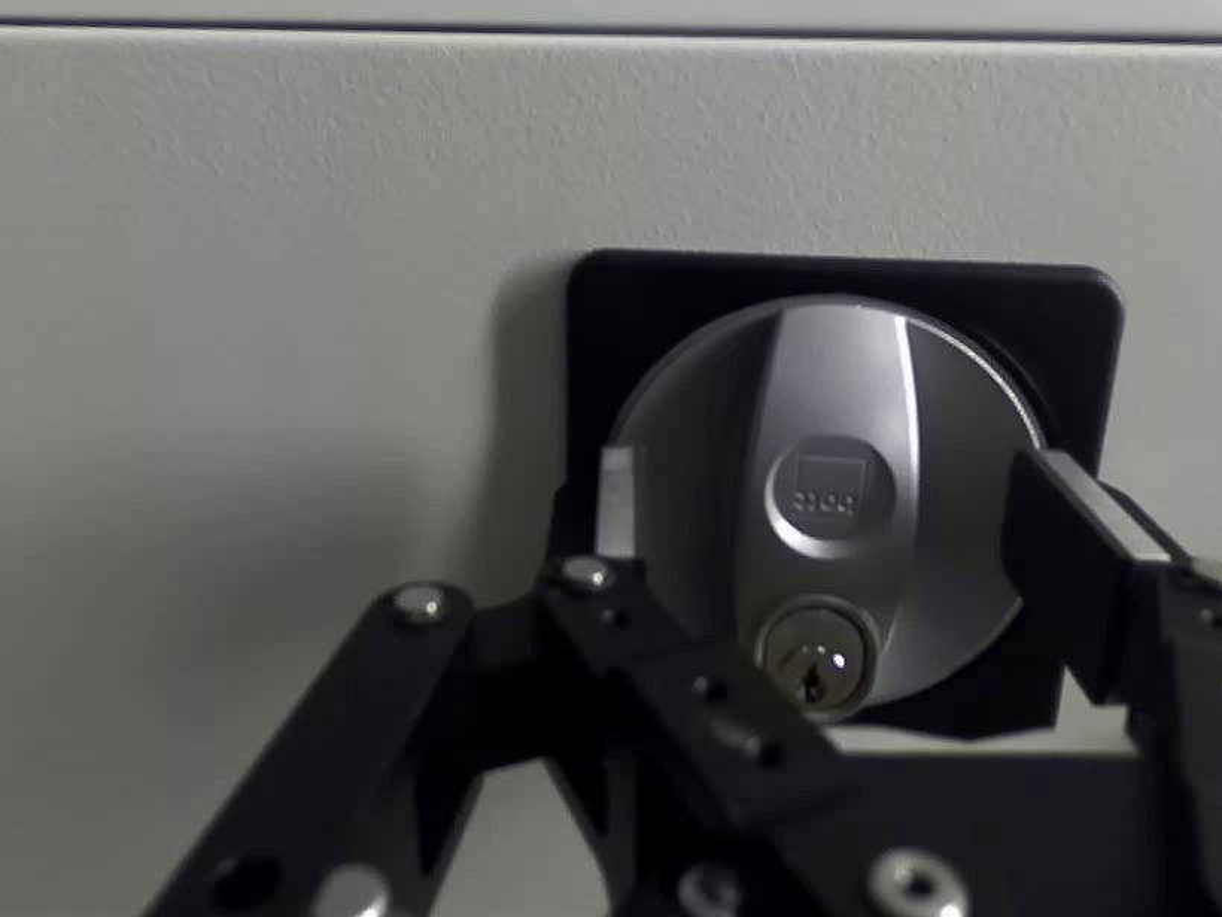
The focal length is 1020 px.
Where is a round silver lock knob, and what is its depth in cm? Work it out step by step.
Pixel: (833, 351)
Endpoints: (661, 360), (1014, 618)
Apparent size = √((1014 - 661)² + (618 - 360)²) = 437 px
True size ≈ 7.7 cm
Depth = focal length · true size / apparent size = 1020 · 7.7 / 437 = 18.0 cm
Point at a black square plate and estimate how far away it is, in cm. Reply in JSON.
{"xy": [1069, 321], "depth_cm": 17.1}
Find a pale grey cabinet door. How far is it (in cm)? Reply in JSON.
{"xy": [137, 291], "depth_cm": 19.8}
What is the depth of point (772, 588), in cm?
17.6
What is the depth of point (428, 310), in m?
0.193
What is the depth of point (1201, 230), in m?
0.176
